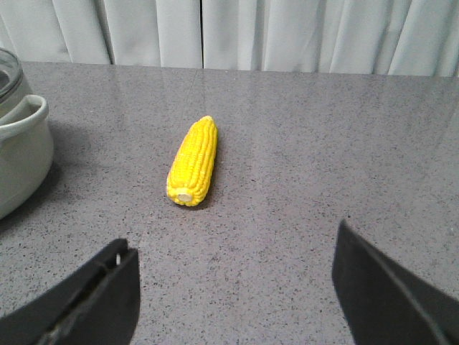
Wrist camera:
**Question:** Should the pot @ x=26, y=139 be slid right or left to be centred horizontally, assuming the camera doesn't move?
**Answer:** right

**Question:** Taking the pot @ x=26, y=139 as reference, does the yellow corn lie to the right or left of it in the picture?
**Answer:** right

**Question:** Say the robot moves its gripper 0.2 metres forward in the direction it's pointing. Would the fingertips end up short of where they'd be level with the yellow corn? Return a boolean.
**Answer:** true

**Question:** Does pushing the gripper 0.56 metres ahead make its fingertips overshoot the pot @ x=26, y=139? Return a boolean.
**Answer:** true

